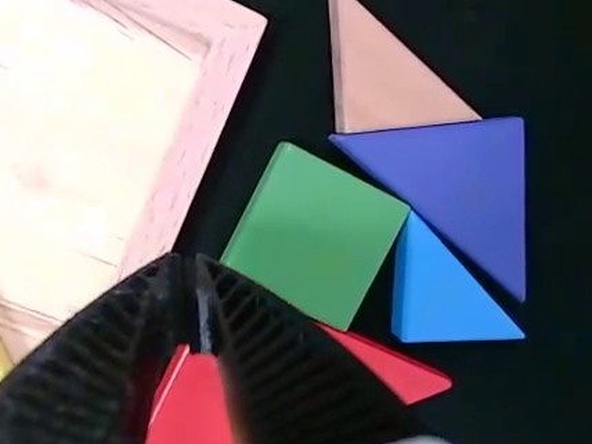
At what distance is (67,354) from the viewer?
0.098 meters

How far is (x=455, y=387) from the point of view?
0.596 feet

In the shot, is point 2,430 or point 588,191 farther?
point 588,191

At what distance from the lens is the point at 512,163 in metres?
0.168

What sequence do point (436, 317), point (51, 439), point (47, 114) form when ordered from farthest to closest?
point (436, 317), point (47, 114), point (51, 439)

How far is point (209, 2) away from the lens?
142mm

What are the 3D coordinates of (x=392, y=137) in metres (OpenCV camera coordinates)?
(0.024, -0.021, 0.159)

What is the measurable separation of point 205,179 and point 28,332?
5.8 cm

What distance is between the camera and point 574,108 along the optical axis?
0.174 meters

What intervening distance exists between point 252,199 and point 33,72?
60mm

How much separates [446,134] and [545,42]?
0.037 meters

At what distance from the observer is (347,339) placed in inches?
6.53

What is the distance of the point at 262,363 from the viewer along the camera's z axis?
0.332 feet

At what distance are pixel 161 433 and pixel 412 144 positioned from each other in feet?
0.314

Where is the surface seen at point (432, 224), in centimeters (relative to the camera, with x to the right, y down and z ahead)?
(3.5, 0.1, 16.6)

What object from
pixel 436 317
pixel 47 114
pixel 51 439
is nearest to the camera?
pixel 51 439

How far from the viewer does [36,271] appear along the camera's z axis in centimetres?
14.9

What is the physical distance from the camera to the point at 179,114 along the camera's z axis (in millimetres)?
150

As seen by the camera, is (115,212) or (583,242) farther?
(583,242)

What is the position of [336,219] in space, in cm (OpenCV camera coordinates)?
(1.0, -0.1, 15.8)

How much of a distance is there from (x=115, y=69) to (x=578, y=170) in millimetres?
125

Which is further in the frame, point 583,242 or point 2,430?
point 583,242
